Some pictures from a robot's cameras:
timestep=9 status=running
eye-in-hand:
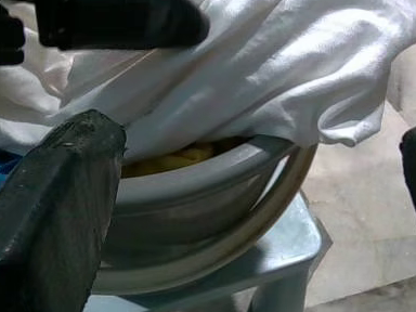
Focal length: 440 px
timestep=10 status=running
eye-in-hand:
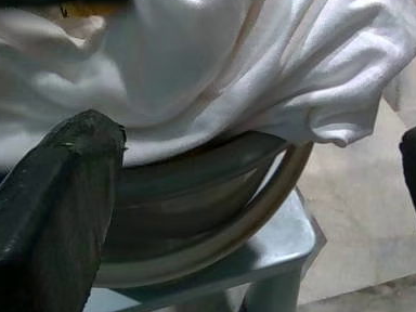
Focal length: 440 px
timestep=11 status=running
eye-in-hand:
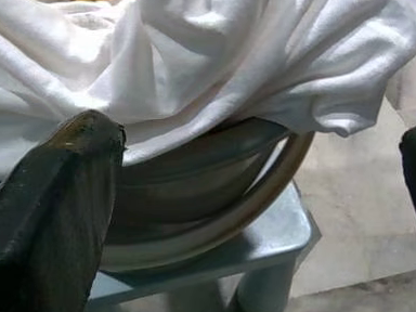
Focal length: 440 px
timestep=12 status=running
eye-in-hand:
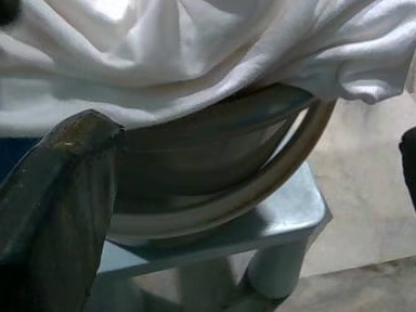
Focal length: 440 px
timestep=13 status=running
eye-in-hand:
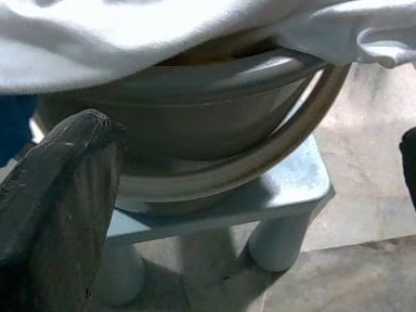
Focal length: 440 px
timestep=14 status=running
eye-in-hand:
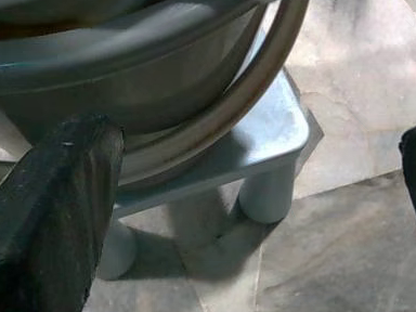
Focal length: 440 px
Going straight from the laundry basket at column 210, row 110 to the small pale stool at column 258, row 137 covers 0.16 m.
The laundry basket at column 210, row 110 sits 0.28 m from the camera.
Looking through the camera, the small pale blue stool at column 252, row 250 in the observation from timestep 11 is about 0.49 m away.
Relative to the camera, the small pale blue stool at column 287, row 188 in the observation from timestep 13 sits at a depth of 0.48 m.
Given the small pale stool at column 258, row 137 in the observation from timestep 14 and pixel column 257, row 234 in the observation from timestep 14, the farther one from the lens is pixel column 257, row 234 in the observation from timestep 14.
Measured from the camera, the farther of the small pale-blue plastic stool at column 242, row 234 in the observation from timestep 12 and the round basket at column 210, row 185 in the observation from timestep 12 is the small pale-blue plastic stool.
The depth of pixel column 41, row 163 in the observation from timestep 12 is 0.07 m.
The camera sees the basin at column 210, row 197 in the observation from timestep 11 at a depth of 0.32 m.
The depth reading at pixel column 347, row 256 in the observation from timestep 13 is 0.75 m.
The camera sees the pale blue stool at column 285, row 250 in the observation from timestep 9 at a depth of 0.50 m.
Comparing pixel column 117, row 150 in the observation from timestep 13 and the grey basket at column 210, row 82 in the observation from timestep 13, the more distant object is the grey basket at column 210, row 82 in the observation from timestep 13.
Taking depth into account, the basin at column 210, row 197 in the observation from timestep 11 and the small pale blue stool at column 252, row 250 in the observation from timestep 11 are 0.19 m apart.
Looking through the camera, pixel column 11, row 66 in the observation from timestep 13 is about 0.18 m away.
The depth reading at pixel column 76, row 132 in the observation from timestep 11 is 0.09 m.
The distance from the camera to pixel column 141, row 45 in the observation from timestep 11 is 0.18 m.
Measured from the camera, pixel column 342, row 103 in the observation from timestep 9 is 0.21 m away.
